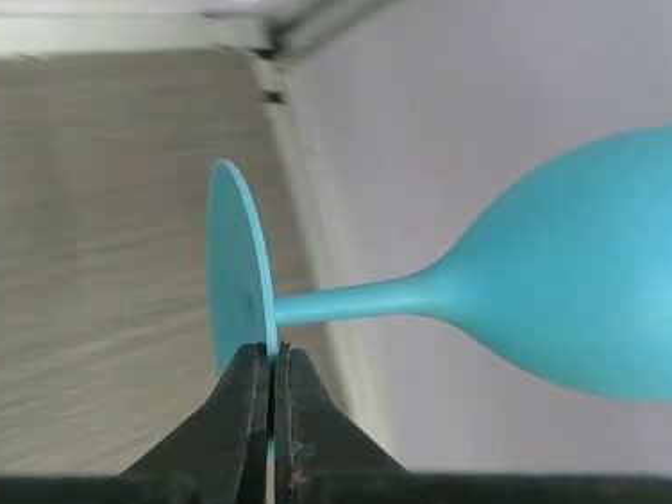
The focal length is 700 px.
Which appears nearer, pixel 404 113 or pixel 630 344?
pixel 630 344

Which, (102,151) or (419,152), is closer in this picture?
(102,151)

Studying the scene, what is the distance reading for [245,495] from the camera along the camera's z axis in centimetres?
7.2

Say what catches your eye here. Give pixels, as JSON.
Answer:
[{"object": "turquoise plastic wine glass", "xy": [667, 261]}]

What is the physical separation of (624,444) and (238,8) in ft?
1.088

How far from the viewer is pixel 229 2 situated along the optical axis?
42.2cm

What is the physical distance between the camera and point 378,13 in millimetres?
431

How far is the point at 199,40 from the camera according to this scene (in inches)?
16.55

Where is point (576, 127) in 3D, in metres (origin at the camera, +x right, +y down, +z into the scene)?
(0.118, -0.061, 0.359)

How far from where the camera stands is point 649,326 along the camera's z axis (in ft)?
0.556

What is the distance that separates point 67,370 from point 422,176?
23.3cm

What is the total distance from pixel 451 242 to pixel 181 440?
34.9 centimetres

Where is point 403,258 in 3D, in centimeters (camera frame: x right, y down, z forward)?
(4.2, 0.4, 45.7)

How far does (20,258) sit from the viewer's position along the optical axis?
322mm

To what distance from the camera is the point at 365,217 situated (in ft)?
1.545

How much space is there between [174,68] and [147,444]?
0.686 feet

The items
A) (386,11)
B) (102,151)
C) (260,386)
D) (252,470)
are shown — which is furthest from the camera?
(386,11)

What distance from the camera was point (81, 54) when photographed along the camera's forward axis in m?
0.364
